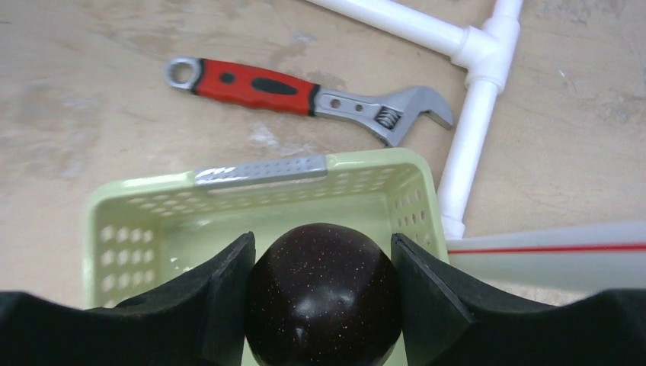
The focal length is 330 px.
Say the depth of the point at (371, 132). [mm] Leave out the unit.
291

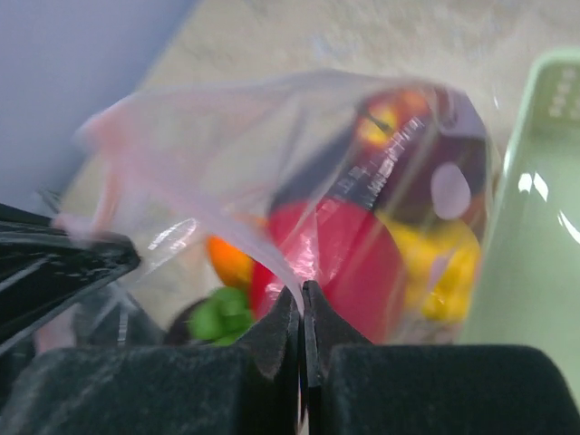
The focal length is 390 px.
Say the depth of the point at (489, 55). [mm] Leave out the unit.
359

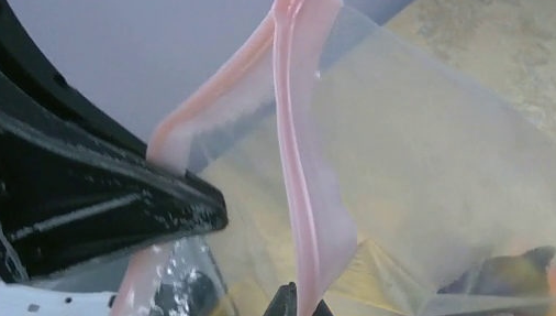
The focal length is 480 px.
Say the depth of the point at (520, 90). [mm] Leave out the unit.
506

